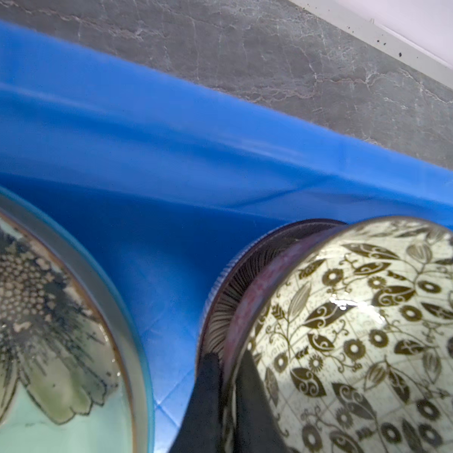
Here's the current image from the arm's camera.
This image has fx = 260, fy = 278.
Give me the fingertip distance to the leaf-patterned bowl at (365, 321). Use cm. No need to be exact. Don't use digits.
eight centimetres
